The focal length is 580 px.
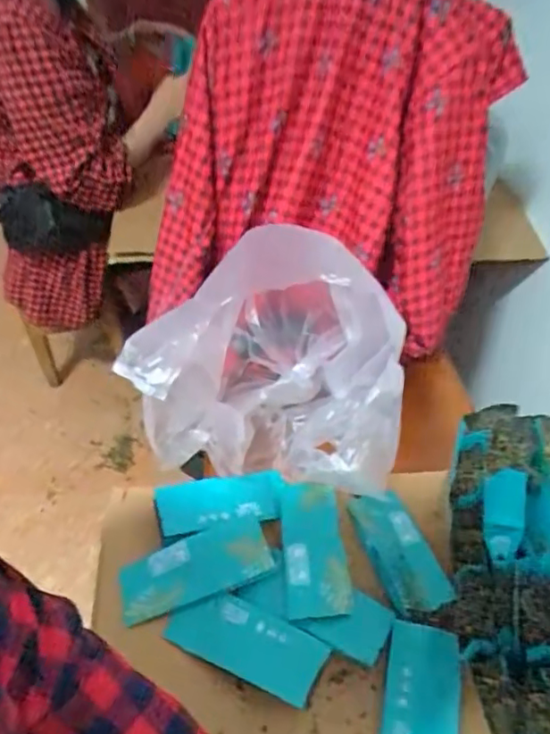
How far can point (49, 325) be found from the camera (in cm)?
132.2

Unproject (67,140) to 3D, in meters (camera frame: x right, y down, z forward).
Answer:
(-0.364, -0.397, 1.015)

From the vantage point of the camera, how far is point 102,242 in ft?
3.896

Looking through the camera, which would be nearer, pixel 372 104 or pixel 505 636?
pixel 505 636

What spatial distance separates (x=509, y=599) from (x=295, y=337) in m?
0.572

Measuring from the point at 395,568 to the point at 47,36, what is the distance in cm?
96.8

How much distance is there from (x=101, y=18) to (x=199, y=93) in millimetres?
806

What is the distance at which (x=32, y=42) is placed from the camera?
961 mm

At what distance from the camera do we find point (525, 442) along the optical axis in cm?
40.1

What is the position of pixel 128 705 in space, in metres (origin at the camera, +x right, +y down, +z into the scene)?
(-0.086, 0.199, 0.339)

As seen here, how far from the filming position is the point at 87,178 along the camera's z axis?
108.1cm

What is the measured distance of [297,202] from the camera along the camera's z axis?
3.062ft

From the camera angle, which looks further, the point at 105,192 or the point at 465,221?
the point at 105,192

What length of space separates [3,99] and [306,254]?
0.658 meters

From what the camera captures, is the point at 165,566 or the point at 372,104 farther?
the point at 372,104

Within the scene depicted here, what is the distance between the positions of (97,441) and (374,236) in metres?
0.898

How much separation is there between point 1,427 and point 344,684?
1222 millimetres

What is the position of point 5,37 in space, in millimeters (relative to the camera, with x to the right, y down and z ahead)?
(-443, -542, 951)

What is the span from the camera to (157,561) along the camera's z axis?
1.676ft

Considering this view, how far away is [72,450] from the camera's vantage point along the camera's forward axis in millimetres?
1410

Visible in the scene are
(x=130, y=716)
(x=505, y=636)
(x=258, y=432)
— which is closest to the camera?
(x=130, y=716)

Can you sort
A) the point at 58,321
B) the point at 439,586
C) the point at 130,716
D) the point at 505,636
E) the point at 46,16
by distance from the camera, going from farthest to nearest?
the point at 58,321 > the point at 46,16 > the point at 439,586 > the point at 505,636 > the point at 130,716

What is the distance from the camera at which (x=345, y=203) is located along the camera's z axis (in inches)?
33.17
